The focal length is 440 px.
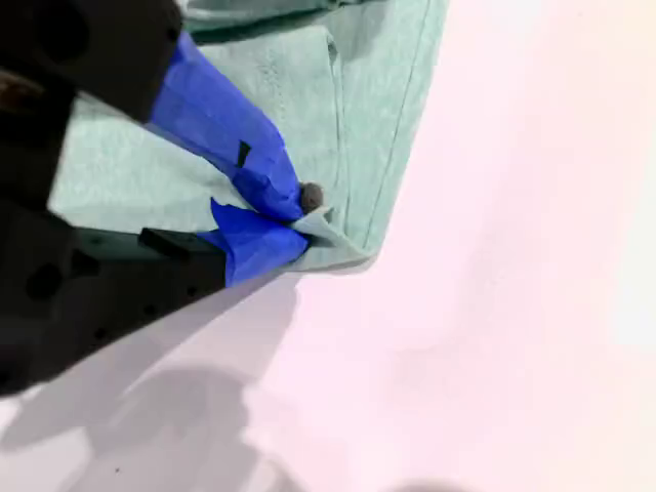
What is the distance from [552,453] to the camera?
0.112 meters

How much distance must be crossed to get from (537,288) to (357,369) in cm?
5.9

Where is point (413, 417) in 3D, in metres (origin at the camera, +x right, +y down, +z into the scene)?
(0.017, 0.055, 0.123)

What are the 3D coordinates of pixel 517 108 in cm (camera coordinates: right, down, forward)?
(5.8, -4.9, 15.5)

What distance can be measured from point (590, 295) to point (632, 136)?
5.9cm

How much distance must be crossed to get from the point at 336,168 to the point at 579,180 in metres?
0.076

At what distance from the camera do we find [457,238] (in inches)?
5.53

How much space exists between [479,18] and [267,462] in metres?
0.185

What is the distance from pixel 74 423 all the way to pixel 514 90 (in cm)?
19.2

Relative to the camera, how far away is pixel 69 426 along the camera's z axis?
0.481 feet

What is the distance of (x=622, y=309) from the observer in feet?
0.402

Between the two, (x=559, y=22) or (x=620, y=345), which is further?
(x=559, y=22)

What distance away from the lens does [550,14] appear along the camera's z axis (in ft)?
0.548

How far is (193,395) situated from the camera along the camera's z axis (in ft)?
0.462

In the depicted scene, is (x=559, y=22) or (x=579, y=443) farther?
(x=559, y=22)

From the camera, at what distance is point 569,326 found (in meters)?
0.123

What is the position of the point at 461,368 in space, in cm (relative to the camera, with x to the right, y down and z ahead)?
(3.1, 4.1, 12.5)

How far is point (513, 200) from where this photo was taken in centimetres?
14.2

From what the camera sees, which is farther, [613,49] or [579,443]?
[613,49]

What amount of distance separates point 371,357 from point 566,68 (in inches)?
5.02

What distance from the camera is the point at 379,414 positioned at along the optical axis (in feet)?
0.410
